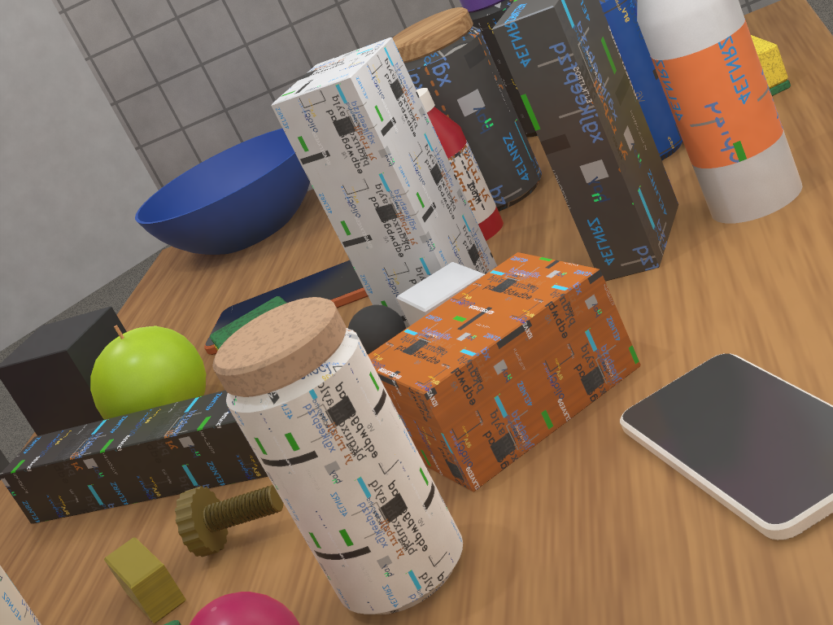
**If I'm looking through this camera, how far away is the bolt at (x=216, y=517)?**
approx. 71.3cm

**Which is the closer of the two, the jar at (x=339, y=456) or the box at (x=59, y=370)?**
the jar

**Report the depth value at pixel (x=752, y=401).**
approx. 60.8cm

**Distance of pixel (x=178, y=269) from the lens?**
approx. 127.1cm

